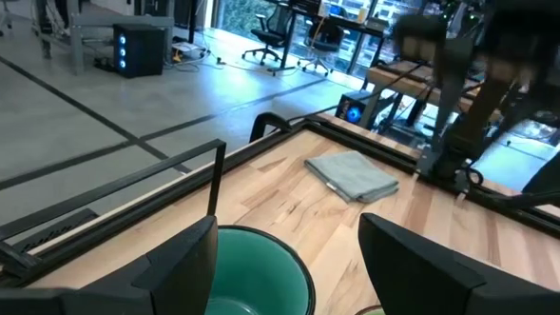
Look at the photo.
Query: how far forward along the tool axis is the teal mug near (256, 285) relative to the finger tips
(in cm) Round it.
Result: 13 centimeters.
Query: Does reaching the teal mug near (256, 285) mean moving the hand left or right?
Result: Left.
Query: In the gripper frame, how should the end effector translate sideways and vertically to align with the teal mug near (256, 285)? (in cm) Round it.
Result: Left by 1 centimeter and down by 13 centimeters.
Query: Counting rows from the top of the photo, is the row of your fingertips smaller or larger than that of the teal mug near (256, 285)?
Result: The row number is smaller for the fingertips.
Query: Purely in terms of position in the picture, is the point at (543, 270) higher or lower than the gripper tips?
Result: In the picture, the point at (543, 270) appears lower than the gripper tips.
